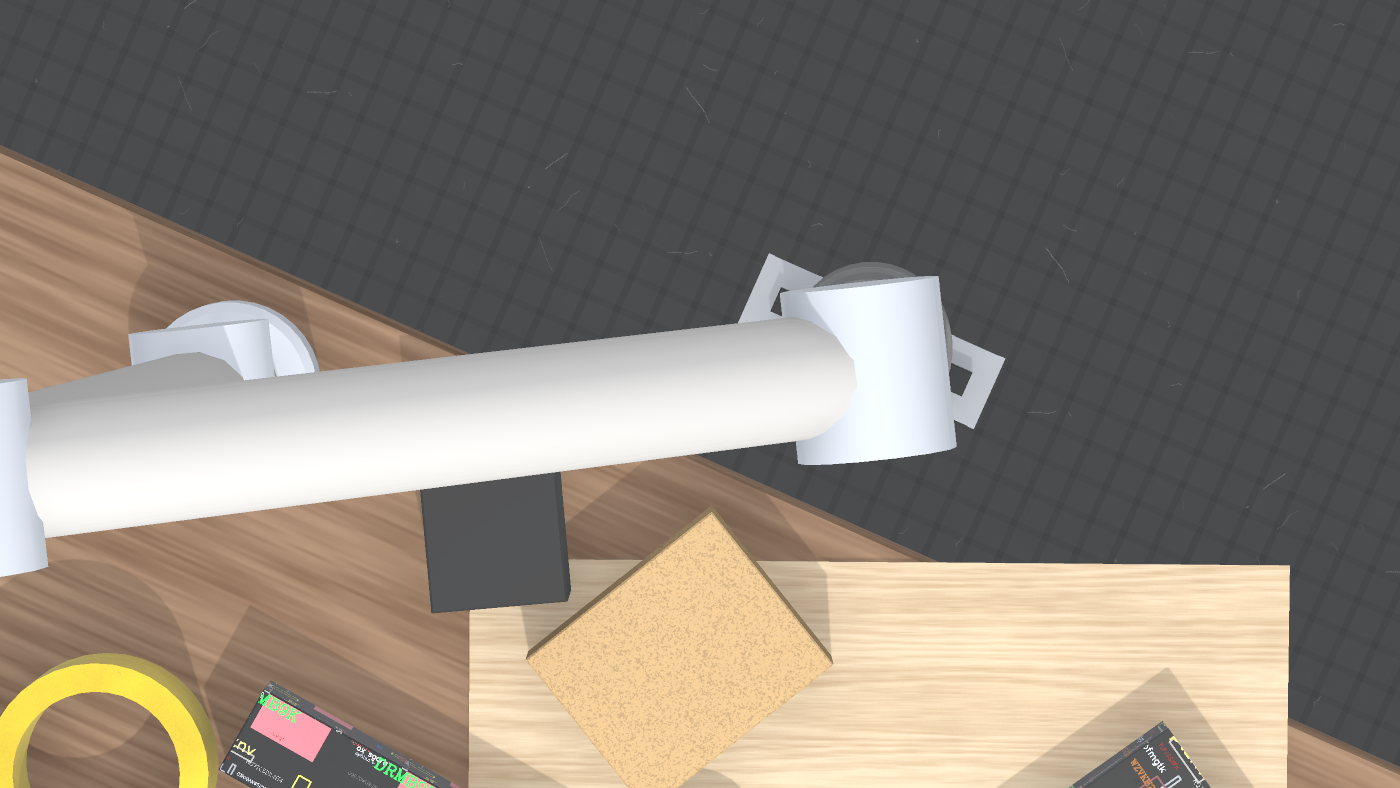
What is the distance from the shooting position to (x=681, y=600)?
2388mm

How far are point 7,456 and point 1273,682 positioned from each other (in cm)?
80.0

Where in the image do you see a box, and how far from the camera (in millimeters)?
[679,657], 2389 millimeters

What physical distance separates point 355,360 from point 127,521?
0.57 m

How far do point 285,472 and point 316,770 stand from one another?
21.07 inches

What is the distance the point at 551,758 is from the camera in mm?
2434

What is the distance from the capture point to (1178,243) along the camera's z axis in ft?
10.77

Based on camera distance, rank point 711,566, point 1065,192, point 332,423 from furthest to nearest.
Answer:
point 1065,192
point 711,566
point 332,423

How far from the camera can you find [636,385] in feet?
6.40

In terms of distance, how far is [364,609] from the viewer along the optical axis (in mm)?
2433

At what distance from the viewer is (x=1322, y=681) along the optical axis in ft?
10.82

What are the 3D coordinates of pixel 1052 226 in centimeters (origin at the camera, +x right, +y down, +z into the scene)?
(22.0, -10.4, 328.3)

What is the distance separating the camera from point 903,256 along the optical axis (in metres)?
3.29

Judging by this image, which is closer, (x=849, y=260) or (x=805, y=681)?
(x=805, y=681)

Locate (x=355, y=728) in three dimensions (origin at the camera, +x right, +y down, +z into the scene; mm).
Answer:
(-159, 154, 2432)

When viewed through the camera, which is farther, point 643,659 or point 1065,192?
point 1065,192

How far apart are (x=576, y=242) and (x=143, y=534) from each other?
0.89 m

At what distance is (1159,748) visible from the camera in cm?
240.4
